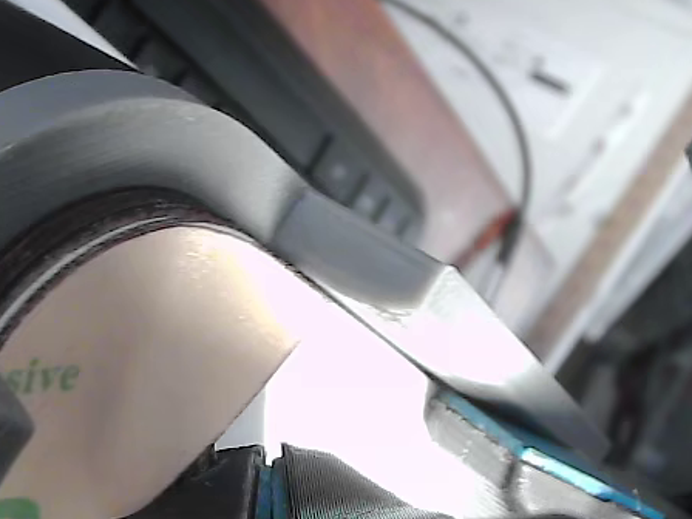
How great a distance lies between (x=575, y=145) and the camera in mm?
1682

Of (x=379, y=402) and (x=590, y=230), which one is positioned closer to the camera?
(x=379, y=402)

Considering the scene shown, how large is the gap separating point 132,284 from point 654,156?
1682mm

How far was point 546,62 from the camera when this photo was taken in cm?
173.3

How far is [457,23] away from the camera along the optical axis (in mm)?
1732

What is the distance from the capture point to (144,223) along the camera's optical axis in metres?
0.101

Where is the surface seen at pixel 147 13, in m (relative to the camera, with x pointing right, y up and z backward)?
(-0.096, 0.119, -0.495)

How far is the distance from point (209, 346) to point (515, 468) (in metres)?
0.045

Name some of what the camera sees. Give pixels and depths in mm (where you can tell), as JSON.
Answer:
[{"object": "protective film", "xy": [121, 390]}, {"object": "grey fixture", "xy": [90, 127], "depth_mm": 98}, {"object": "keyboard", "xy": [213, 50], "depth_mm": 545}, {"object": "cable", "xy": [488, 70]}]

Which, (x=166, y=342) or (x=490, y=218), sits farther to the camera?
(x=490, y=218)

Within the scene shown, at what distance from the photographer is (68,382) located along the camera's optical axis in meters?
0.100

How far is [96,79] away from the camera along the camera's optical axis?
0.103 m

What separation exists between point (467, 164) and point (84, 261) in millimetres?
748

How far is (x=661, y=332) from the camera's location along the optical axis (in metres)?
2.047

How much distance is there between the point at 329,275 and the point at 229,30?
1.471 ft

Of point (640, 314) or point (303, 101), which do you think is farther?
point (640, 314)

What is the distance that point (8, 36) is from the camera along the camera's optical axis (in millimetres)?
115

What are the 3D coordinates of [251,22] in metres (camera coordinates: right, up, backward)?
(-0.051, 0.128, -0.560)
